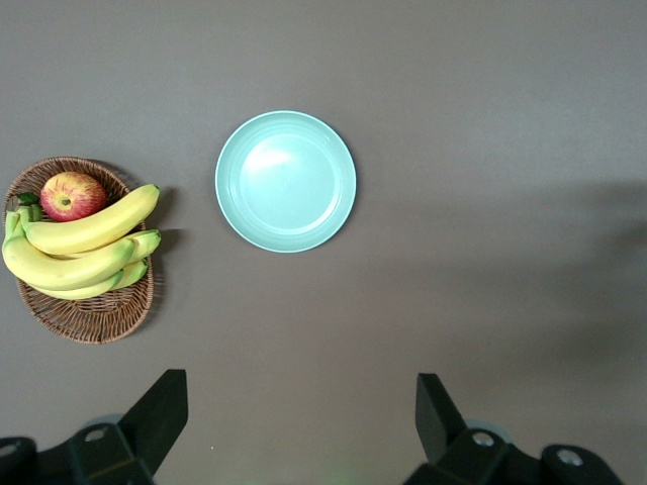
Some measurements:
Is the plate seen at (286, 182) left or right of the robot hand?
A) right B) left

B

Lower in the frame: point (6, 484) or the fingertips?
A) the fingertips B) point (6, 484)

B

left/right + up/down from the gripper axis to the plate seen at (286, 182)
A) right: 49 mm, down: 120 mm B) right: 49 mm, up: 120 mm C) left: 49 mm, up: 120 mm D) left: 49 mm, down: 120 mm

C

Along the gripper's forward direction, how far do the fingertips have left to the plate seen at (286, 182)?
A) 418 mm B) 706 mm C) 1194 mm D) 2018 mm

A

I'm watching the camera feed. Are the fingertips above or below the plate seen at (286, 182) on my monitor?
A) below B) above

A

